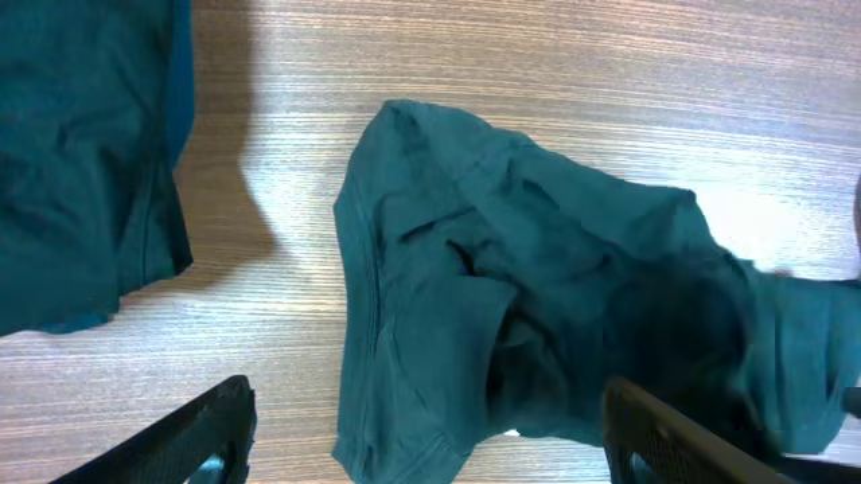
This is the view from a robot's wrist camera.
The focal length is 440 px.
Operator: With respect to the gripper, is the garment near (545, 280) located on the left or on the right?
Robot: right
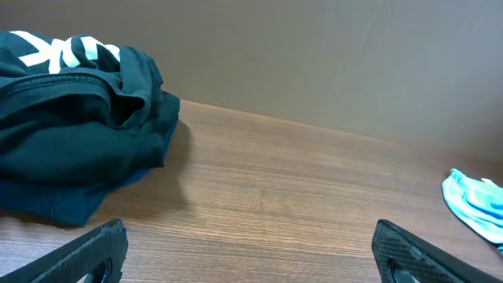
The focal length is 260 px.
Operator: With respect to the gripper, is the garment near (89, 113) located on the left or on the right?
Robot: left
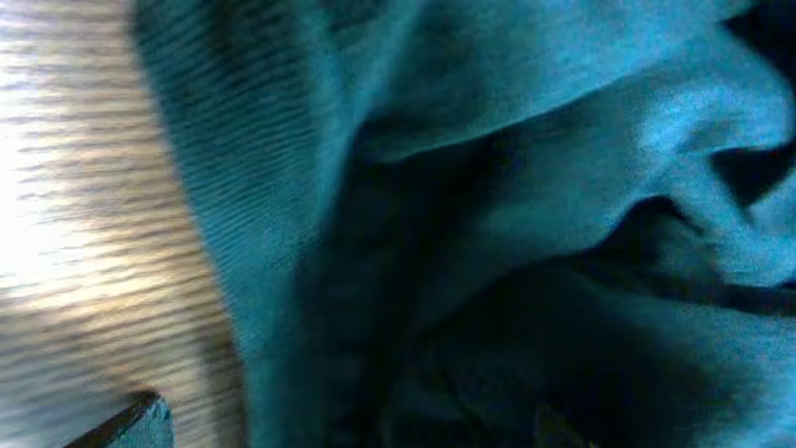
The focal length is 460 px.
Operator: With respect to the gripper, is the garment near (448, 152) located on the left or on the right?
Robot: right
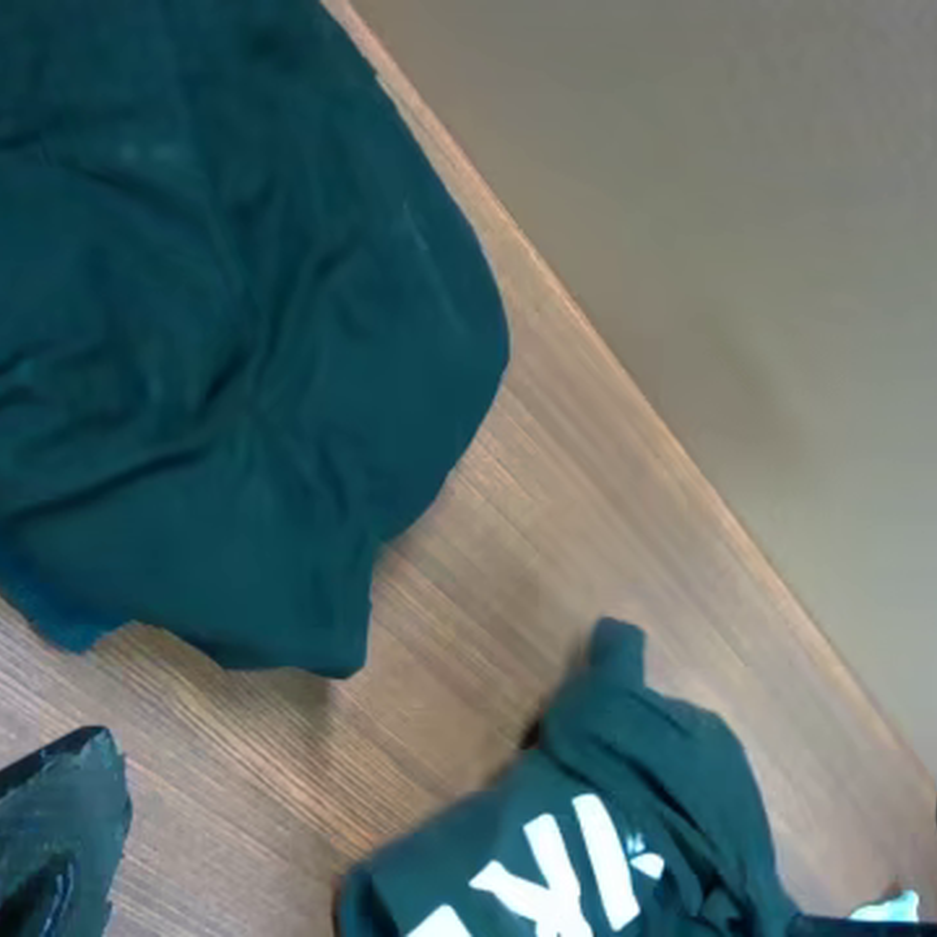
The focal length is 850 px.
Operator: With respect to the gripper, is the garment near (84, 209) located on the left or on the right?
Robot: left
